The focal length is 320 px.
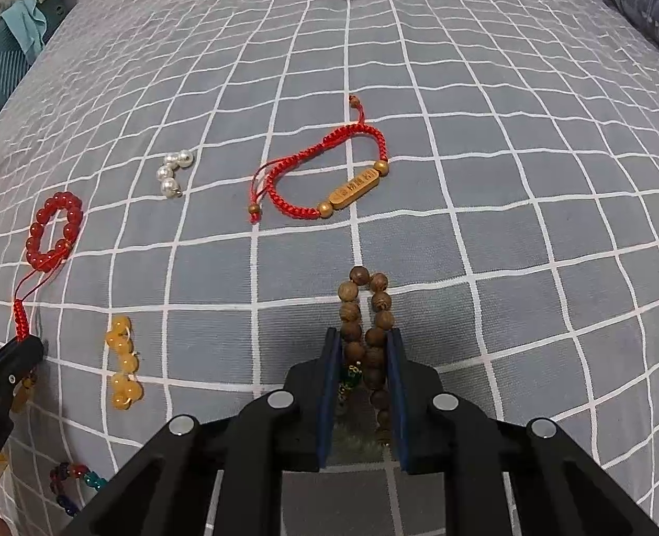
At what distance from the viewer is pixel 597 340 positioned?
0.114 m

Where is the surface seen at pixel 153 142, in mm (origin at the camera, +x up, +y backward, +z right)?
(92, -206, -136)

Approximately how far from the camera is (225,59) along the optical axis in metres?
0.246

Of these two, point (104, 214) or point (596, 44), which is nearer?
point (104, 214)

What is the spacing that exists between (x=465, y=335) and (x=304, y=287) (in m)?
0.073

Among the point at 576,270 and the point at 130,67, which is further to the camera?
the point at 130,67

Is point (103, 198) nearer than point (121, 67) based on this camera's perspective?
Yes

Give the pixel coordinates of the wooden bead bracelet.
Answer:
(366, 323)

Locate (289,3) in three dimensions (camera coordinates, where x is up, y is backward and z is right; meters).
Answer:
(0.320, -0.295, -0.061)

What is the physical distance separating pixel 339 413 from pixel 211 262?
9.5 centimetres

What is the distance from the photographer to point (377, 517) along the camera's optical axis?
10.3cm

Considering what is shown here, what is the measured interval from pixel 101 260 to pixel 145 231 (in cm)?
3.9

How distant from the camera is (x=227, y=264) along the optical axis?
6.06 inches

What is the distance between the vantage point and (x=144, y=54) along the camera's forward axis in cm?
30.0

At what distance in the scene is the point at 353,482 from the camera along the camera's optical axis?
0.111m

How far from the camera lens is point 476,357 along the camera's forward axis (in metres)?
0.122

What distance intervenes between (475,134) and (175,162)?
0.193 meters

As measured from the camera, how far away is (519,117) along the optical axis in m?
0.174
